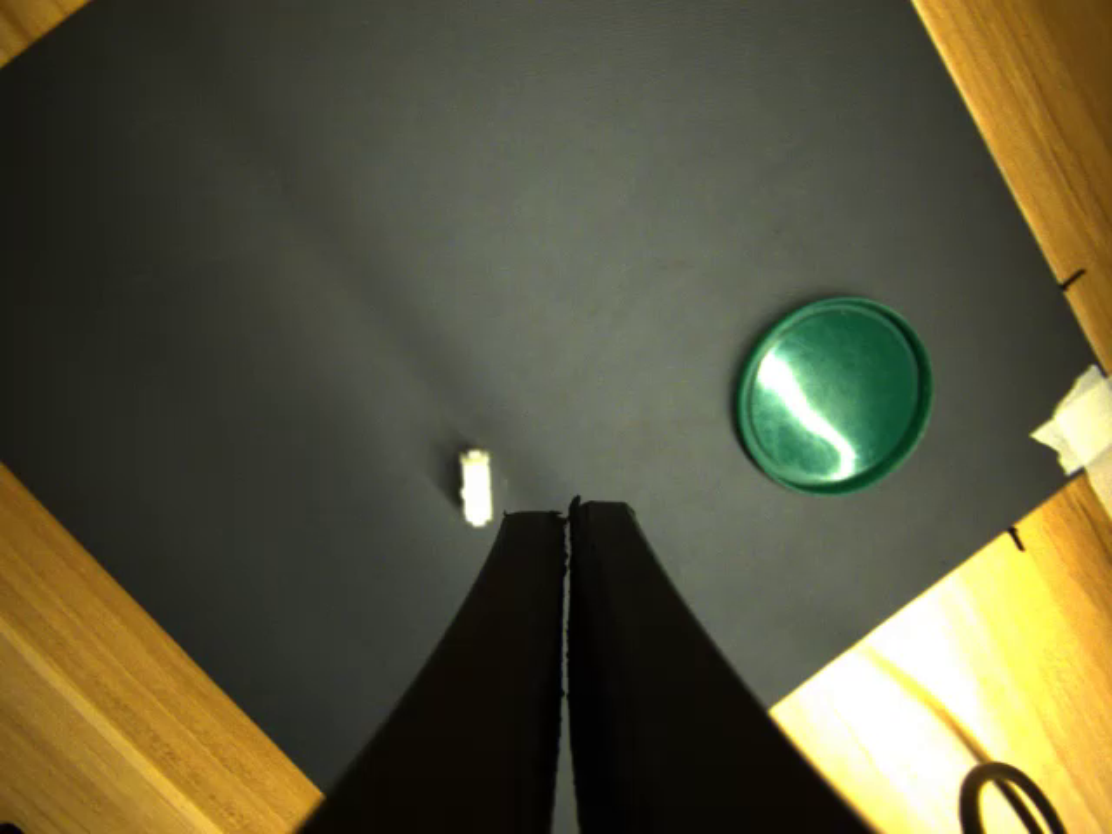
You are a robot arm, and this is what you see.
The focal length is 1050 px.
> If I tell a helper to swap the green lid @ (836, 390) with the white terminal @ (476, 496), in which direction would they carry the green lid @ (836, 390) across the image, left or right?
left
> If you're looking at the white terminal @ (476, 496) in the image and want to look at the green lid @ (836, 390) next, which way do you shift your gaze, right or left?
right
